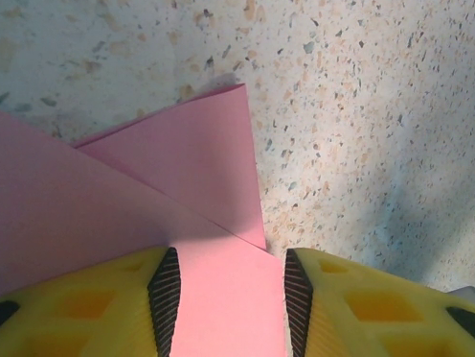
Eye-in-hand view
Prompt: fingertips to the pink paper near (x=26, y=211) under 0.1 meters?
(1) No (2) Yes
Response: 2

